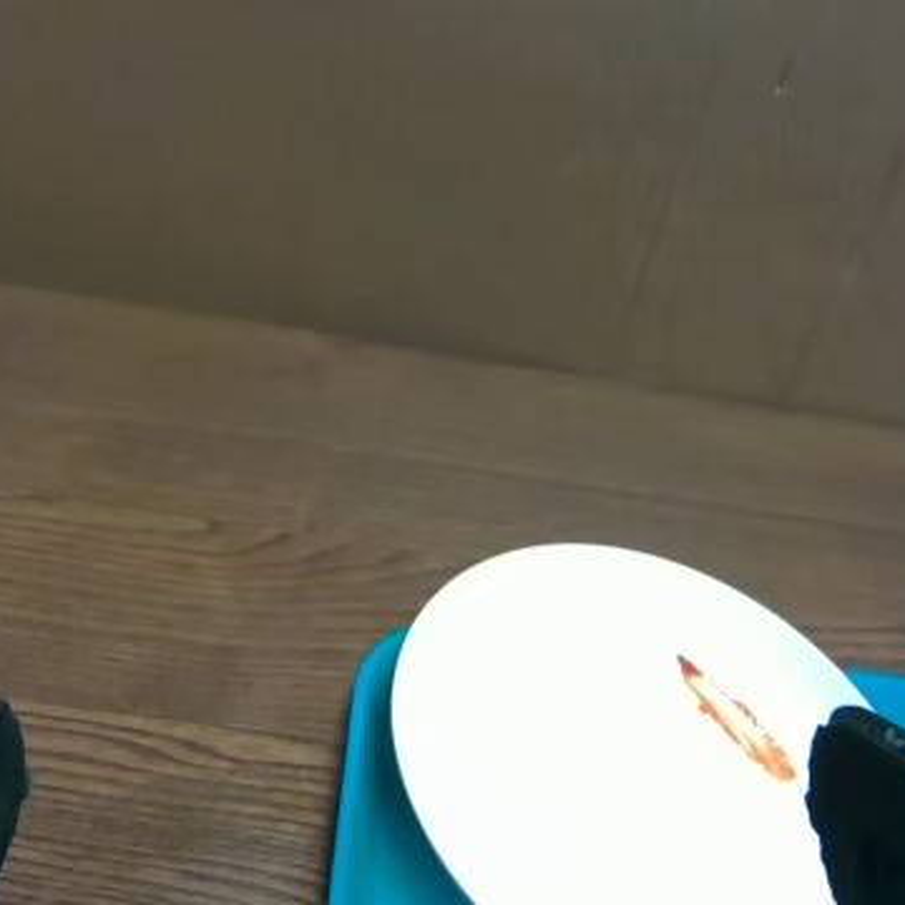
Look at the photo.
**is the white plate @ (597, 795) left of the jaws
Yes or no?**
No.

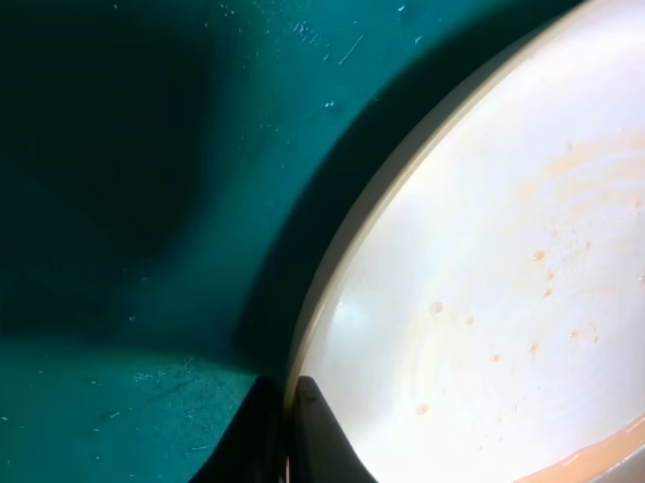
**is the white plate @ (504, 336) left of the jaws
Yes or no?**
No.

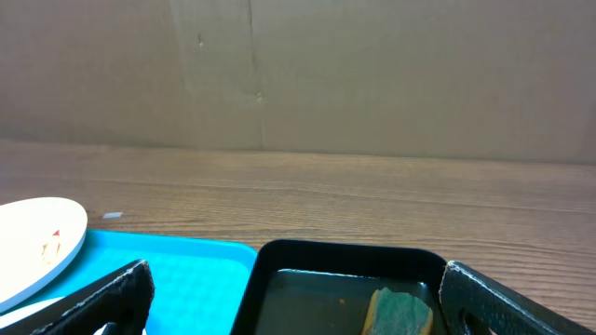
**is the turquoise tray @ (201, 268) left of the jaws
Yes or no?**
Yes.

